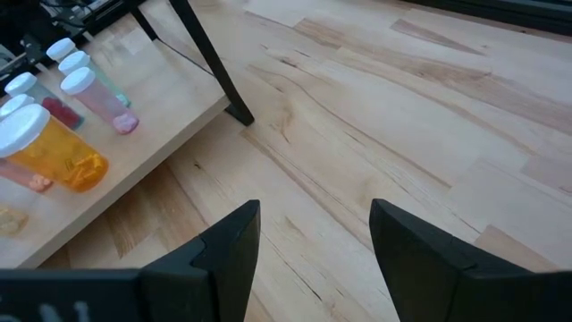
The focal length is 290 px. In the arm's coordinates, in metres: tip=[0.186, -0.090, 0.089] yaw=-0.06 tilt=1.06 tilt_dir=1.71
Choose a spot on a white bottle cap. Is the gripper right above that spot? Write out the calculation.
White bottle cap: at (78, 80)
Going straight down, the gripper lands at: (355, 285)
Gap right in the picture ≈ -0.187 m
Gap up in the picture ≈ 0.144 m
Picture right, in the arm's axes = (cos(yaw), sin(yaw)) = (cos(-0.06), sin(-0.06)) = (0.998, -0.060)
Picture up, in the arm's axes = (-sin(yaw), cos(yaw)) = (0.060, 0.998)
Move = gap right × picture right + gap up × picture up = -0.187 × (0.998, -0.060) + 0.144 × (0.060, 0.998) = (-0.178, 0.155) m
Goal = tip + move = (0.186, -0.090) + (-0.178, 0.155) = (0.008, 0.065) m
Distance to move = √((-0.178)² + 0.155²) = 0.236 m
Lined up (within 0.02 m)? 0.236 ≥ 0.02, so no
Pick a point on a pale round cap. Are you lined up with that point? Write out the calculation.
Pale round cap: at (21, 84)
Going straight down, the gripper lands at: (355, 285)
Gap right in the picture ≈ -0.267 m
Gap up in the picture ≈ 0.168 m
Picture right, in the arm's axes = (cos(yaw), sin(yaw)) = (cos(-0.06), sin(-0.06)) = (0.998, -0.060)
Picture up, in the arm's axes = (-sin(yaw), cos(yaw)) = (0.060, 0.998)
Move = gap right × picture right + gap up × picture up = -0.267 × (0.998, -0.060) + 0.168 × (0.060, 0.998) = (-0.256, 0.184) m
Goal = tip + move = (0.186, -0.090) + (-0.256, 0.184) = (-0.070, 0.094) m
Distance to move = √((-0.256)² + 0.184²) = 0.315 m
Lined up (within 0.02 m)? 0.315 ≥ 0.02, so no
